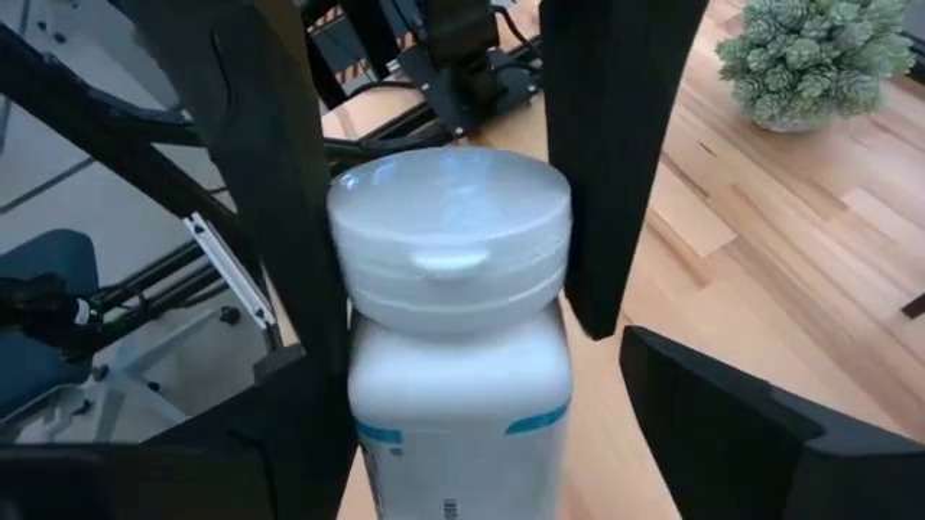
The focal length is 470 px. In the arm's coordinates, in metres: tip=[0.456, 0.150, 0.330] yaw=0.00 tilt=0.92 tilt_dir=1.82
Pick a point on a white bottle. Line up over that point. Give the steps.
White bottle: at (451, 215)
Where the gripper would land: (504, 342)
Gap right in the picture ≈ 0.004 m
Gap up in the picture ≈ 0.001 m
Picture right, in the arm's axes = (cos(yaw), sin(yaw)) = (cos(0.00), sin(0.00)) = (1.000, 0.000)
Picture up, in the arm's axes = (-sin(yaw), cos(yaw)) = (0.000, 1.000)
Move = gap right × picture right + gap up × picture up = 0.004 × (1.000, 0.000) + 0.001 × (0.000, 1.000) = (0.004, 0.001) m
Target = tip + move = (0.456, 0.150) + (0.004, 0.001) = (0.460, 0.151) m
Distance to move = √(0.004² + 0.001²) = 0.004 m
Lined up to begin with (within 0.02 m)? 0.004 < 0.02, so yes
